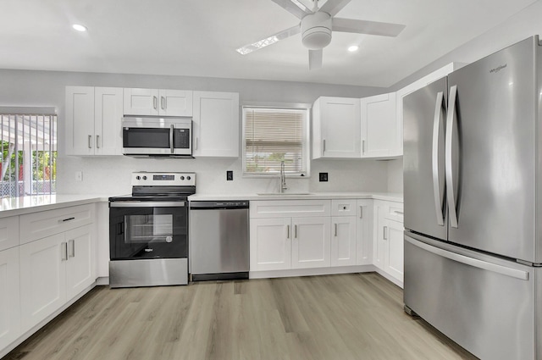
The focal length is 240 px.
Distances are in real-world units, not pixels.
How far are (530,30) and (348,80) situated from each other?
5.69 feet

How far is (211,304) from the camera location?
2111 millimetres

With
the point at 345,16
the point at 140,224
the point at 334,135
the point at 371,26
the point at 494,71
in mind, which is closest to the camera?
the point at 494,71

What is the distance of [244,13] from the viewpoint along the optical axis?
190cm

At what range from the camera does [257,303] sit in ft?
7.00

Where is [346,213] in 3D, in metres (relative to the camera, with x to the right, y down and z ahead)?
(0.90, 0.39, 2.79)

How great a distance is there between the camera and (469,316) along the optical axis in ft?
4.65

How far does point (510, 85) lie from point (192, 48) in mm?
2540

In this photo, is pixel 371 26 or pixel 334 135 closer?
pixel 371 26

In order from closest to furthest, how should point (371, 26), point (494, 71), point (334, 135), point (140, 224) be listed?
point (494, 71), point (371, 26), point (140, 224), point (334, 135)

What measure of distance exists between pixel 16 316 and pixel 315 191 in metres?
3.00

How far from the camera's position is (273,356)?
1.50 meters

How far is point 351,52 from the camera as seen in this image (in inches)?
99.2

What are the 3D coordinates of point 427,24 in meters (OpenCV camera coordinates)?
(1.36, -1.35, 2.04)

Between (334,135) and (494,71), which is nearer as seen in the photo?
(494,71)

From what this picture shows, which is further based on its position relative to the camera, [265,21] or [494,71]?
[265,21]

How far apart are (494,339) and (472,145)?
1.08 meters

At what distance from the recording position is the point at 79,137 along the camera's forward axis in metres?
2.71

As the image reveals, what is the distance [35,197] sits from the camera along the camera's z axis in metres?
2.35

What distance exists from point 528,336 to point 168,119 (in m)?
3.24

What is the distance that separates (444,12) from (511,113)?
1228mm

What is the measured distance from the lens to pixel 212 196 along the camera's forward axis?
8.46ft

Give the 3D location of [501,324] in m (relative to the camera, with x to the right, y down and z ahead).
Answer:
(1.24, 0.78, 1.26)
